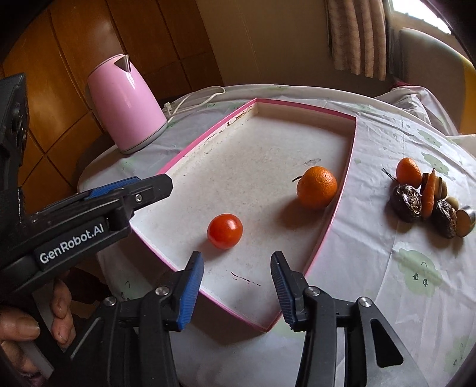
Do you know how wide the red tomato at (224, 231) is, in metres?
about 0.03 metres

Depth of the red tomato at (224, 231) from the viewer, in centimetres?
about 14 centimetres

